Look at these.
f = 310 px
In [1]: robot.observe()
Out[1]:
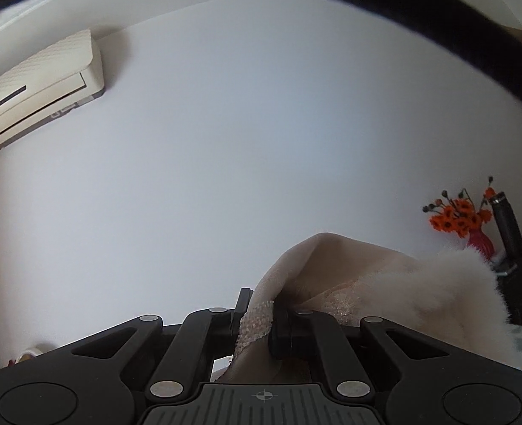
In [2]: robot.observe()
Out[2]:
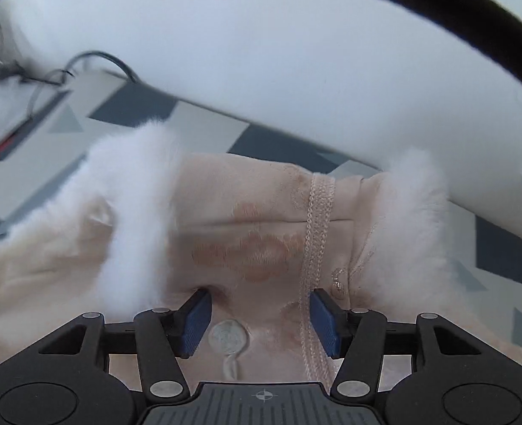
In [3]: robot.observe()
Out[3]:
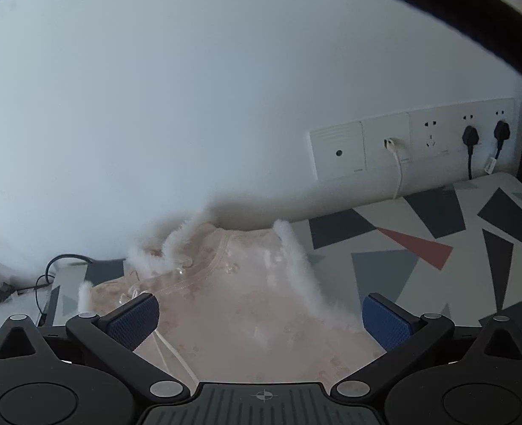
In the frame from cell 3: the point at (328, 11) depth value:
38.4 cm
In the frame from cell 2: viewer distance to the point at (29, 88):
38.4 cm
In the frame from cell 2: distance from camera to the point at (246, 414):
4.8 cm
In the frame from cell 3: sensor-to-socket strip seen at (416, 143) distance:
50.0 cm
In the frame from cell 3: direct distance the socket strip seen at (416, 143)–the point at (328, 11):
26.6 cm
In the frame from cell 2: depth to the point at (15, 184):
29.4 cm
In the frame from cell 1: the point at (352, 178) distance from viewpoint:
106.3 cm
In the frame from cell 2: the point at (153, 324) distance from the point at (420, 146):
24.5 cm
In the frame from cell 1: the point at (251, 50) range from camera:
115.7 cm
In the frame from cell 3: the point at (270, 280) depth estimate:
43.6 cm
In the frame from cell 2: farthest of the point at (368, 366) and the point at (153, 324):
The point at (153, 324)
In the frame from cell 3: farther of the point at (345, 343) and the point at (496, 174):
The point at (496, 174)
